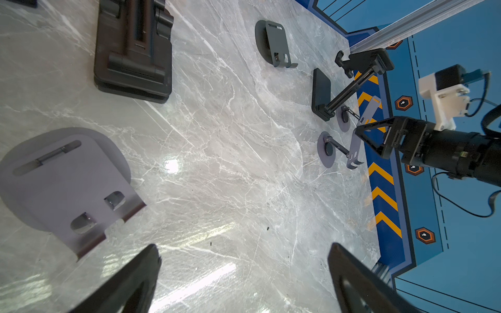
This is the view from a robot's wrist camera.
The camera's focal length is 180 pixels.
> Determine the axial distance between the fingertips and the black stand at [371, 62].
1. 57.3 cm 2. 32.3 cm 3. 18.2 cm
2
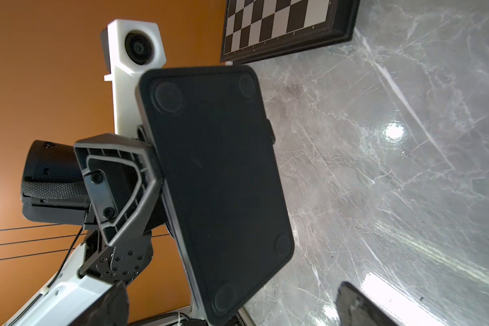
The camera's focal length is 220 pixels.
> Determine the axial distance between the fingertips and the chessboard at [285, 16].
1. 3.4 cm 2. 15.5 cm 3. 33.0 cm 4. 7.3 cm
3
